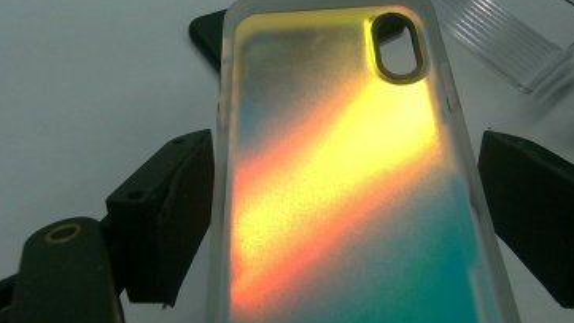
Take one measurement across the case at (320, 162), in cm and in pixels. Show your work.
Physical size: about 6.5 cm
Opposite edges: (217, 162), (474, 162)
Apparent size = 474 - 217 = 257 px
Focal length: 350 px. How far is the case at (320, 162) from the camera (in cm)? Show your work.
Distance from the camera = focal length * physical size / apparent size = 350 * 6.5 / 257 = 8.9 cm
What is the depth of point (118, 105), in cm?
19.8
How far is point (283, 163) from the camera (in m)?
0.09
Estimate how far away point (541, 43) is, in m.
0.32
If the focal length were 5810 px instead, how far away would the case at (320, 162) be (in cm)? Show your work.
Distance from the camera = focal length * physical size / apparent size = 5810 * 6.5 / 257 = 146.9 cm
